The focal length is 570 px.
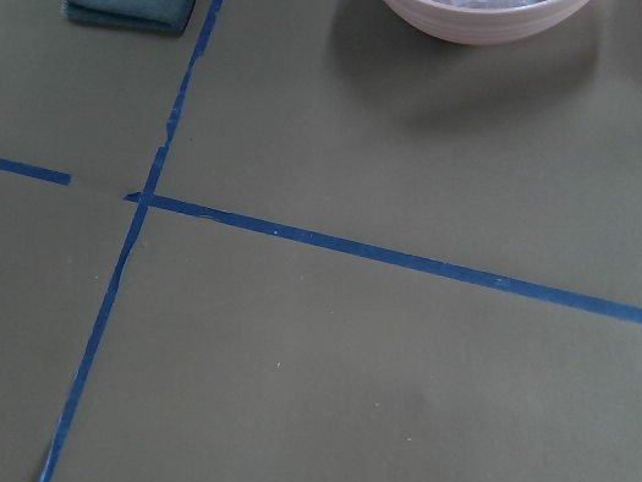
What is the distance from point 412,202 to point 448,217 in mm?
27

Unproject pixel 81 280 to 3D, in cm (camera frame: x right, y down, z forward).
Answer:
(-18.8, 3.1, 44.2)

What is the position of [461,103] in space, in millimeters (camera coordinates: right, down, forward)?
(106, -103, 424)

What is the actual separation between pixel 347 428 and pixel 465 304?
0.381 feet

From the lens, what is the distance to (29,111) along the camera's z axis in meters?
0.491

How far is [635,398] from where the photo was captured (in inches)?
14.12

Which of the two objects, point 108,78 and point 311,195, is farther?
point 108,78

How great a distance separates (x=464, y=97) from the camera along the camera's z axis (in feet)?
1.395

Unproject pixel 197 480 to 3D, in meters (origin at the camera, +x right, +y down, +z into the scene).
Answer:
(-0.085, 0.165, 0.390)

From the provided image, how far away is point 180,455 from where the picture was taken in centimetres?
39.6

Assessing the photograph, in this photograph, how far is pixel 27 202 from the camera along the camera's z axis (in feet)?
1.535

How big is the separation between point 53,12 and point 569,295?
497 millimetres

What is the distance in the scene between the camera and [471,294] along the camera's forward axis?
15.36 inches

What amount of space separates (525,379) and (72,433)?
0.321 m

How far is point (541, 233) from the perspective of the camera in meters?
0.392

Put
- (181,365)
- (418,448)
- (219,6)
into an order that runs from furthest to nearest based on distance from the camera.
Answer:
(219,6)
(181,365)
(418,448)

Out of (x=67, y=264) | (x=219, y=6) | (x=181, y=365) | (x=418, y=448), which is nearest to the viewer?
(x=418, y=448)

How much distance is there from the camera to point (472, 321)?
0.386 metres

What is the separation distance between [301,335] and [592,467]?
7.96 inches

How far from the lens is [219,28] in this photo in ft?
1.564

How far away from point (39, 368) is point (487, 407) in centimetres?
32.8

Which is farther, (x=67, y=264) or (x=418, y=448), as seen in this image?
(x=67, y=264)

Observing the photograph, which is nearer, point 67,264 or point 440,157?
point 440,157
